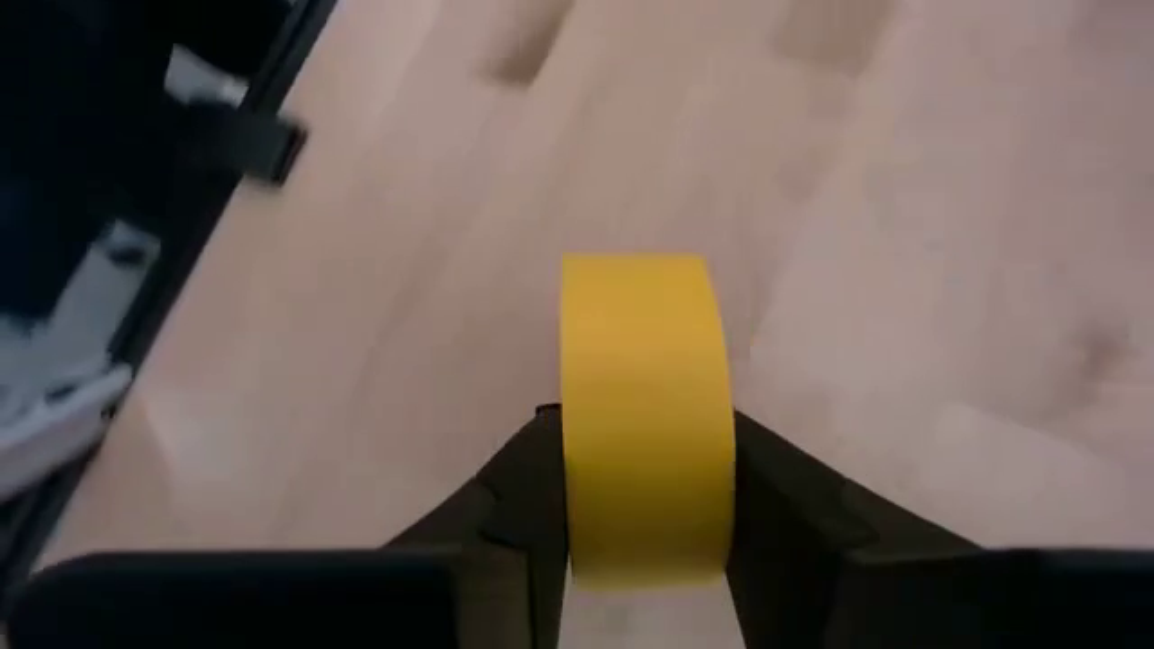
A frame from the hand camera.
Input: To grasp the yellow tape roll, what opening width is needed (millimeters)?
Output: 24 millimeters
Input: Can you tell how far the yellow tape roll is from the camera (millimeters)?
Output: 85 millimeters
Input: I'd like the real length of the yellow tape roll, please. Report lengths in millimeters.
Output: 55 millimeters
